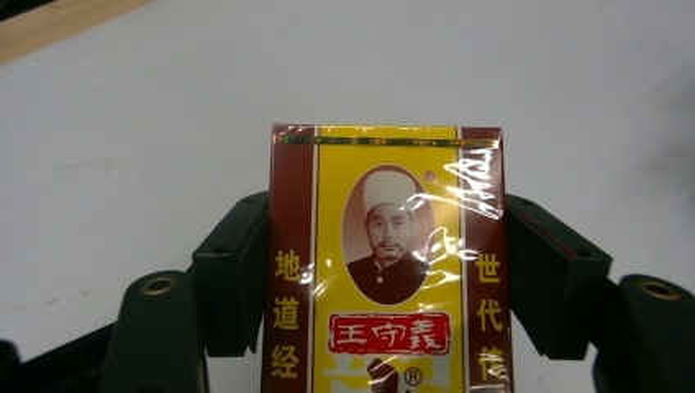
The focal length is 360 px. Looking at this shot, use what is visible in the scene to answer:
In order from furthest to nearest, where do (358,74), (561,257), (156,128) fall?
(358,74) → (156,128) → (561,257)

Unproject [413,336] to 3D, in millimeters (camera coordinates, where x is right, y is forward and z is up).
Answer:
(15, 79, -31)

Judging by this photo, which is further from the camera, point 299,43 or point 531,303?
point 299,43

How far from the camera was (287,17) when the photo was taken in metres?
0.25

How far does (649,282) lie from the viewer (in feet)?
0.21

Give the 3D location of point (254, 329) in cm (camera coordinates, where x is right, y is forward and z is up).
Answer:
(-2.0, 7.6, -2.9)

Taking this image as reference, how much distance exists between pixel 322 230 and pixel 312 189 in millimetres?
10

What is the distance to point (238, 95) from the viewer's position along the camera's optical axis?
21.3cm

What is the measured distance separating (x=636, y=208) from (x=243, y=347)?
19.6 centimetres

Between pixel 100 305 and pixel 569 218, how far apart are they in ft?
0.72

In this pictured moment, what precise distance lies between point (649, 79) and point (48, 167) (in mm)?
352

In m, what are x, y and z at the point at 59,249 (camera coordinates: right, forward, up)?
(-0.136, 0.166, -0.025)

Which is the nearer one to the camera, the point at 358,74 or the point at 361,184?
the point at 361,184

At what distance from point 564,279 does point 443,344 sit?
2.9cm

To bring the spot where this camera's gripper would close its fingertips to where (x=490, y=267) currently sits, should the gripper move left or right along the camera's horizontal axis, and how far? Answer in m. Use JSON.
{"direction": "right", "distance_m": 0.024}

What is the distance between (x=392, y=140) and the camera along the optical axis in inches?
3.42

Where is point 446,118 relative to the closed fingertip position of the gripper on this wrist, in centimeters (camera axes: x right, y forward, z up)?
(4.7, 9.0, 5.2)

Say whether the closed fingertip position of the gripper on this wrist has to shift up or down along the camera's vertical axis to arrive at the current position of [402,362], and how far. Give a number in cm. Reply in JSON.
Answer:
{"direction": "down", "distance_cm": 2.9}

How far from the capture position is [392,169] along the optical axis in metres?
0.09

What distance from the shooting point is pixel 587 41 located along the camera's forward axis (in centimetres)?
23.5

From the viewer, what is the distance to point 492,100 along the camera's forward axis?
210mm

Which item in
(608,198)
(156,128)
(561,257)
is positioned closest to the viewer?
(561,257)

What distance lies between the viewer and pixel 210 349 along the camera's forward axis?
71mm

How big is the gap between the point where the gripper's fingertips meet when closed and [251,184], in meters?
0.09

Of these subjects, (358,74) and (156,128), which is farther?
(358,74)

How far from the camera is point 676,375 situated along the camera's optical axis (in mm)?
46

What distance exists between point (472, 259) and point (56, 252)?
18.5cm
